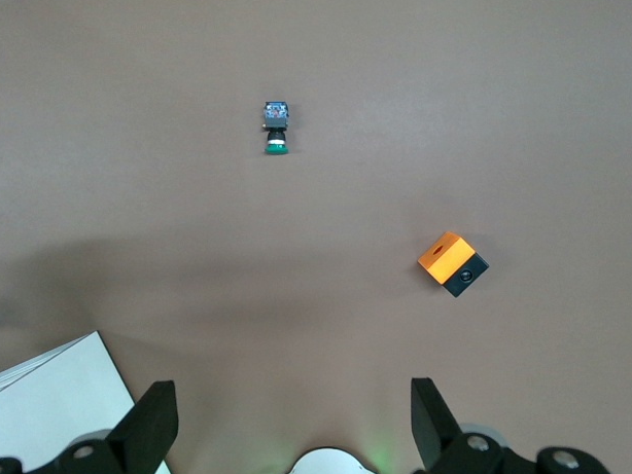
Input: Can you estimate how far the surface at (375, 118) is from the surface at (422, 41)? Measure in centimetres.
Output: Roughly 13.9 cm
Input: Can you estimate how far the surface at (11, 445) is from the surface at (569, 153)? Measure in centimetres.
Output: Roughly 89.7 cm
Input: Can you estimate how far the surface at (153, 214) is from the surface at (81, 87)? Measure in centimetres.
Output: Roughly 23.8 cm
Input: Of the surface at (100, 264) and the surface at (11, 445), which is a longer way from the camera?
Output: The surface at (100, 264)
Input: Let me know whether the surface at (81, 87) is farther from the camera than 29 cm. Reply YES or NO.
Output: YES
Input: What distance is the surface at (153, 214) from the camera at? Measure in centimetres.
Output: Roughly 69.0 cm
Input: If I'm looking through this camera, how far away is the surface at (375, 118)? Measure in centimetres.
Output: Roughly 64.9 cm
